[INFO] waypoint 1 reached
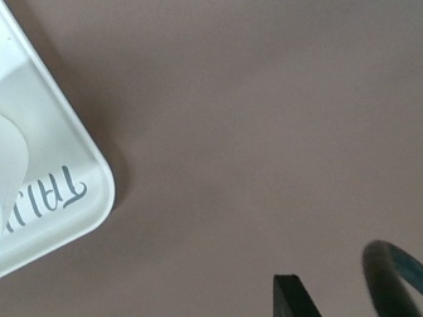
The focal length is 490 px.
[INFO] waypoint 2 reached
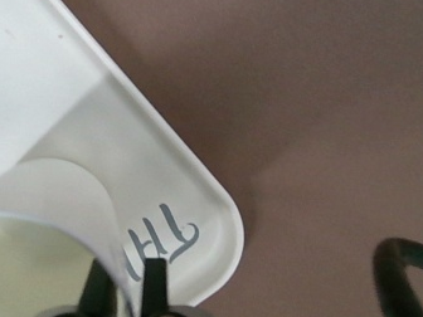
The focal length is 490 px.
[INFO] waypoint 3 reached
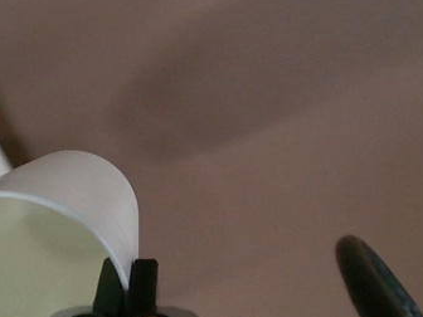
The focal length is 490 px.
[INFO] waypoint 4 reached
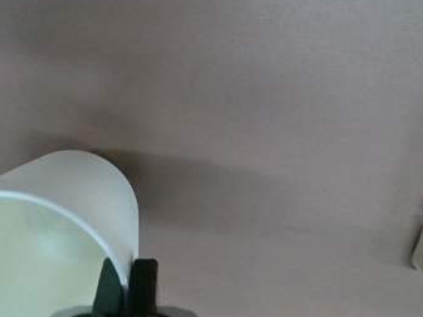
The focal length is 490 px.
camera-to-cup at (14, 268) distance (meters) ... 0.199
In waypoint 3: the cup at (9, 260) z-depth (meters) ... 0.201
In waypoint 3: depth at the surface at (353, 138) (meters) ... 0.305
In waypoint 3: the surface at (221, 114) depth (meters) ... 0.285
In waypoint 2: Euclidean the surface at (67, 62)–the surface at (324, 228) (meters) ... 0.135
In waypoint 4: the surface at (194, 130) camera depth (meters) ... 0.215
